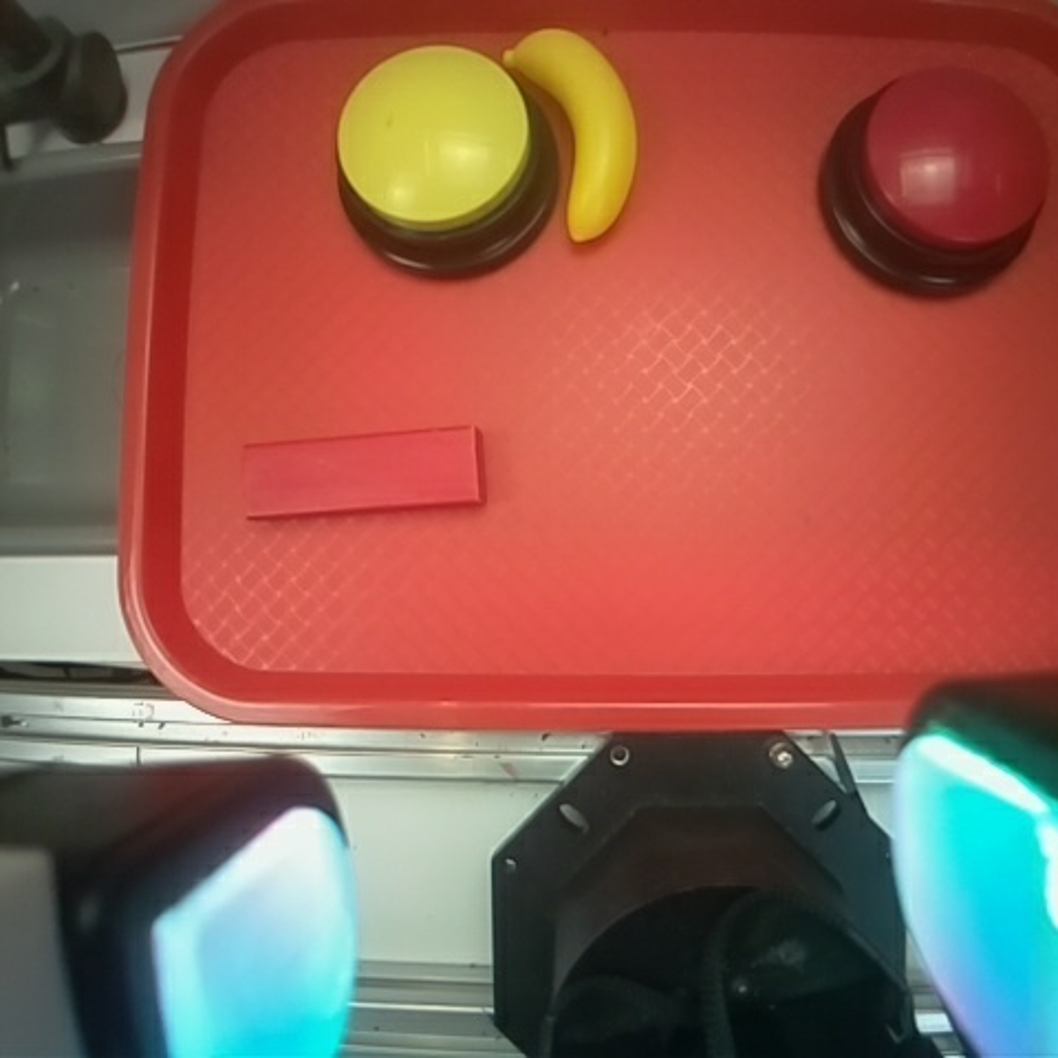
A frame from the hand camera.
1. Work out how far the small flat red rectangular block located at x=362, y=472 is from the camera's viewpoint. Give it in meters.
0.276m
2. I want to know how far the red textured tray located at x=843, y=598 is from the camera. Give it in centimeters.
28.3cm
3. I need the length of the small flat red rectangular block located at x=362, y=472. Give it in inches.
3.7in
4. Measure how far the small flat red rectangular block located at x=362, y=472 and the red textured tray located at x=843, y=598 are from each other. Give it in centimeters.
19.1cm
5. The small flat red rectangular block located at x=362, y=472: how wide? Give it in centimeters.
2.9cm
